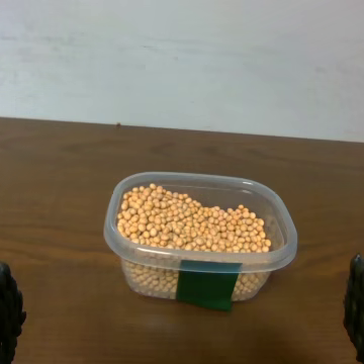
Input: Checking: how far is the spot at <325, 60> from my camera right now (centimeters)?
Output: ~57.2 cm.
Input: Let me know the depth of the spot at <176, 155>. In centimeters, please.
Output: ~53.3 cm.
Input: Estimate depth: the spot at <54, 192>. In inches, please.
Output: ~16.3 in.
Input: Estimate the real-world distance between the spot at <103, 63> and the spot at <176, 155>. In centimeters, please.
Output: ~20.1 cm.
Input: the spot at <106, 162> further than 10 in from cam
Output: Yes.
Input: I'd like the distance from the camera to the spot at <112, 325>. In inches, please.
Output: ~10.5 in.
